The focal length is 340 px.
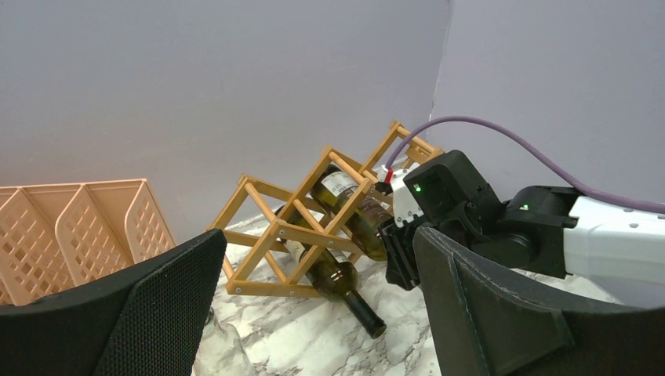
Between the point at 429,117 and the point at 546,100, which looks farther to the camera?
the point at 429,117

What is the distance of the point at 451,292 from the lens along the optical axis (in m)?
0.105

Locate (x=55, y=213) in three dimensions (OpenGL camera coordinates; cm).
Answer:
(-40.0, -3.0, -47.9)

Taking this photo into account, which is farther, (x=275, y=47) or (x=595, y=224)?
(x=275, y=47)

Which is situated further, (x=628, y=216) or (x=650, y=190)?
(x=650, y=190)

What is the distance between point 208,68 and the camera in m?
0.551

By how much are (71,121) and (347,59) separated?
483mm

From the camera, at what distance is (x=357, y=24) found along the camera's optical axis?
0.652 m

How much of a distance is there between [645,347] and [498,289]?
36mm

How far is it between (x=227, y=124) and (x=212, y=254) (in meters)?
0.535

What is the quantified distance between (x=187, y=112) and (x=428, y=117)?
626mm

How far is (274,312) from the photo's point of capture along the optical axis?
0.608 metres

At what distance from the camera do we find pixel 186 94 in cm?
55.6

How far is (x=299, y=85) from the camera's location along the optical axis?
0.661m

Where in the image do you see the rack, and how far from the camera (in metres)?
(280,231), 0.449 metres

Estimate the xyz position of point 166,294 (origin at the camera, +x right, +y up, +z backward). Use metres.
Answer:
(-0.048, -0.029, -0.097)

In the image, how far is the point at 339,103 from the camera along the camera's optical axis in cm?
73.8

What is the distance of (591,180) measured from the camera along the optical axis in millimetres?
636
